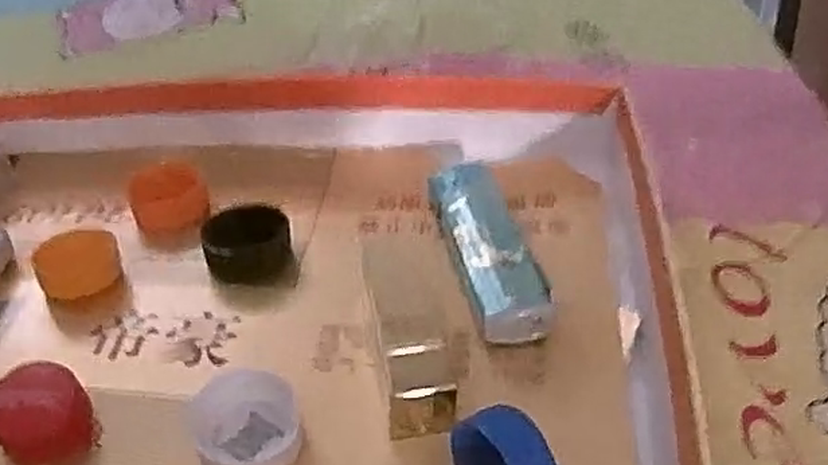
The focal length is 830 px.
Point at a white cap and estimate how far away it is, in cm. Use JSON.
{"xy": [245, 424], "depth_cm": 21.5}
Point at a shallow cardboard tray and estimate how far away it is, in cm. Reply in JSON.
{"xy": [671, 327], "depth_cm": 20.2}
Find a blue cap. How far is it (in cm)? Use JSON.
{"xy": [507, 454], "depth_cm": 17.8}
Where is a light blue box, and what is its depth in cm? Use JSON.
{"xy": [489, 253], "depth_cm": 24.9}
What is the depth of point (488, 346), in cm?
23.8
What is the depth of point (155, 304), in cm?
26.7
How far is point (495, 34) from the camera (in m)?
0.402
